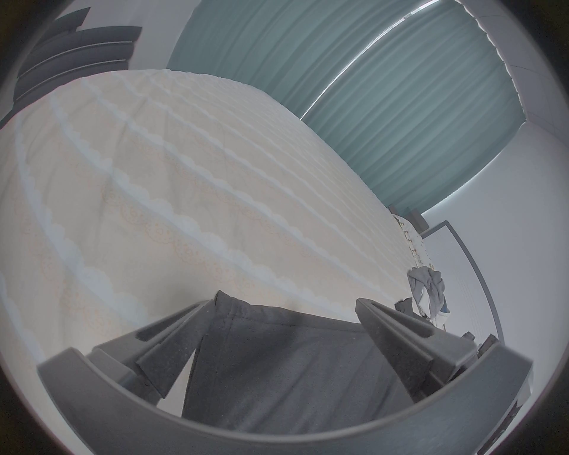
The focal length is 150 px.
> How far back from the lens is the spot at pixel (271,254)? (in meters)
0.165m
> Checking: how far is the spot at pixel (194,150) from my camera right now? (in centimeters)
17.2cm
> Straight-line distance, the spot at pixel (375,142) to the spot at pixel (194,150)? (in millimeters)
1526mm
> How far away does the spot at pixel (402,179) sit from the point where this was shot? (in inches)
51.2in
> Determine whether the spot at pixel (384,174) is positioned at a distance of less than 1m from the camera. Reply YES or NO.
NO
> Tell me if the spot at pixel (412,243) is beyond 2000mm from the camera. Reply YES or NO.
NO
